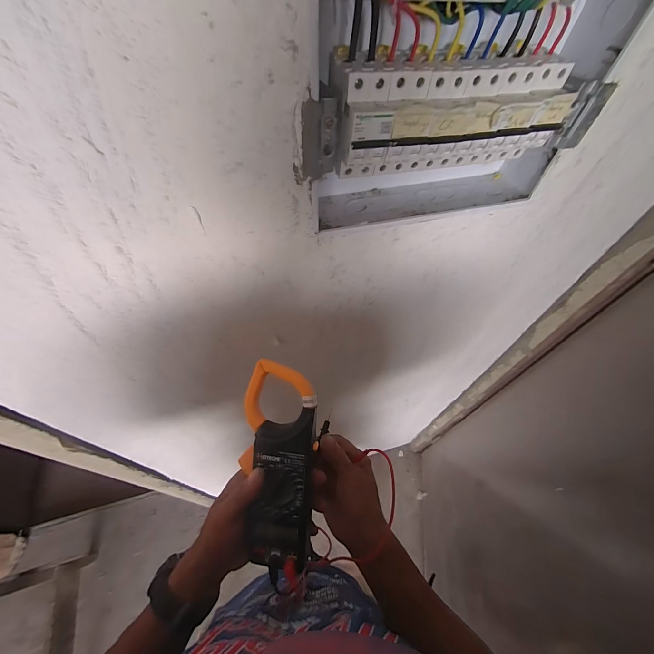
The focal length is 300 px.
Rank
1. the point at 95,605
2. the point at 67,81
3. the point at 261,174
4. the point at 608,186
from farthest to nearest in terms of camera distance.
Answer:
the point at 95,605 > the point at 608,186 > the point at 261,174 > the point at 67,81

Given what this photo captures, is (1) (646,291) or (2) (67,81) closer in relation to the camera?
(2) (67,81)

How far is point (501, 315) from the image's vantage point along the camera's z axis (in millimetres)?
641

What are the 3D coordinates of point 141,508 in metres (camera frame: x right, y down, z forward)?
(-0.838, 0.822, 1.362)

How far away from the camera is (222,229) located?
285mm

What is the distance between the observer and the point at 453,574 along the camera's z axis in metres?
0.946

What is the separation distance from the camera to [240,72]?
0.649ft

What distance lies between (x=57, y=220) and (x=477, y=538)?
114.9 centimetres

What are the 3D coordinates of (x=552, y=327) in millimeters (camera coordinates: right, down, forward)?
(506, 0, 666)

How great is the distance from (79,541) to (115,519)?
29.2 cm

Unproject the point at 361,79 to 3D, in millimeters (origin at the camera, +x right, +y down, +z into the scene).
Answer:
(28, -196, 234)

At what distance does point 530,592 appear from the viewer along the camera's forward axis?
27.34 inches

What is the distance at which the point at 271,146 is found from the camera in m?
0.239

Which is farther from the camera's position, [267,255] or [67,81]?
[267,255]

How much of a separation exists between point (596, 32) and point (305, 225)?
325mm

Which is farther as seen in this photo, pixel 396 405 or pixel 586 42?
pixel 396 405

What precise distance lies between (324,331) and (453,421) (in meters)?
0.904

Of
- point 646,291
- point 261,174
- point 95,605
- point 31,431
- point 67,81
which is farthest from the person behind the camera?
point 95,605

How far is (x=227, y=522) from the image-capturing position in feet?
1.036

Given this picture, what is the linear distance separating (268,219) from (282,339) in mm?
209

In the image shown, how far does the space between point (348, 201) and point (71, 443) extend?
61.6 cm

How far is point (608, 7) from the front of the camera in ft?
0.871

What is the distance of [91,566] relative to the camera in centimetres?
126.1
